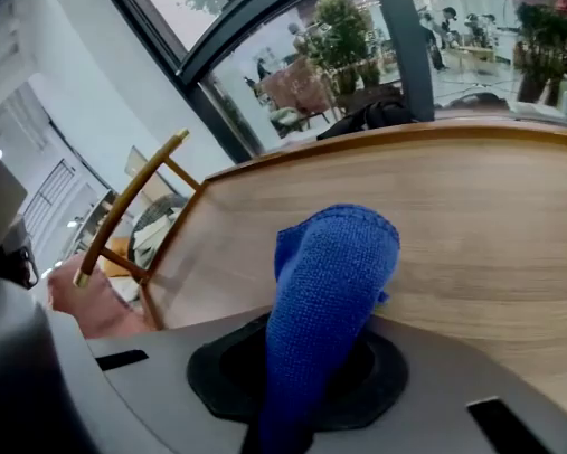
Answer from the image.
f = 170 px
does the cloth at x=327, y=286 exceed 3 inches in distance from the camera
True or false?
false

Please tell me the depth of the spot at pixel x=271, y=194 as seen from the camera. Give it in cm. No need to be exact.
Its depth is about 21 centimeters.

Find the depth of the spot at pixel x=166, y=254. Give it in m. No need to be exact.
I'd estimate 0.31 meters.

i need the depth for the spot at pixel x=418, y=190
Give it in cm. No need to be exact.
Its depth is about 10 centimeters.

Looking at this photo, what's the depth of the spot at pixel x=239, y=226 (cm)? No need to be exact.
That's 21 centimeters.

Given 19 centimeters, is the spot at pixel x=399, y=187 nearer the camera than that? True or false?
true

